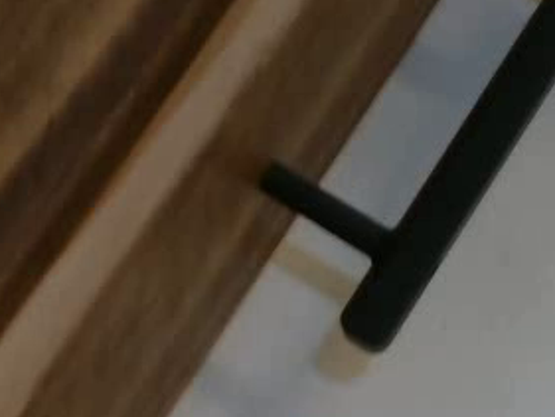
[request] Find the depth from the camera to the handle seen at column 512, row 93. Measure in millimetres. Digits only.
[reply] 340
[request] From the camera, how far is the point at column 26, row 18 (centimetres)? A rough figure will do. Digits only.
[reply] 29
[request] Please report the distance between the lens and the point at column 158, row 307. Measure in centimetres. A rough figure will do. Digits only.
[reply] 33
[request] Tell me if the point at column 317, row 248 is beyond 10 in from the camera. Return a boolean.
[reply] True
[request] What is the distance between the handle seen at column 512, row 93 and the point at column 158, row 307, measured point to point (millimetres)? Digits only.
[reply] 117
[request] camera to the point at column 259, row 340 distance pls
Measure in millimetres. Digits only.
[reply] 403
